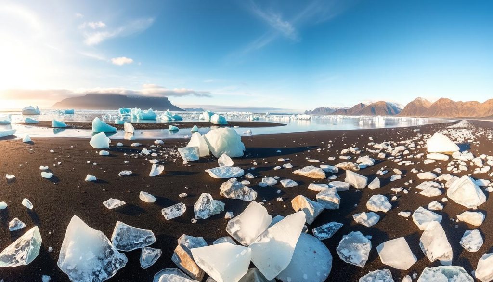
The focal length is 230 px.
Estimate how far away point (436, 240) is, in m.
1.833
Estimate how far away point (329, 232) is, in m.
2.158
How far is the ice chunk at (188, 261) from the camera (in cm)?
170.6
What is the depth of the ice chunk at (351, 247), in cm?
186.6
